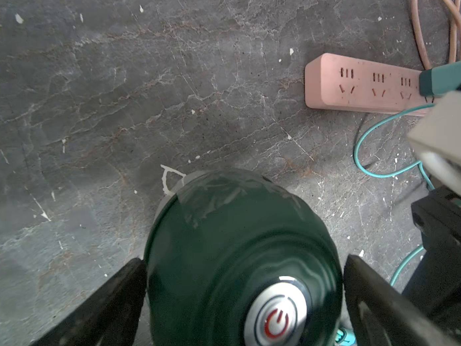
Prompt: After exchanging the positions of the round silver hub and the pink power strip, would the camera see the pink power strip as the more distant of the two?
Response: No

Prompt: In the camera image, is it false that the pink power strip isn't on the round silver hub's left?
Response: No

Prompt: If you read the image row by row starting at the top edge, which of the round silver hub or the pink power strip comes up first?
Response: The pink power strip

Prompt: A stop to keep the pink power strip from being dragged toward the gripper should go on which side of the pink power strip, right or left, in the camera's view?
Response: Left

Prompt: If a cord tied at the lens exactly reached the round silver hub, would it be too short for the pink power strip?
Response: Yes

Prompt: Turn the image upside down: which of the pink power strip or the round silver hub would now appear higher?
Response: The round silver hub

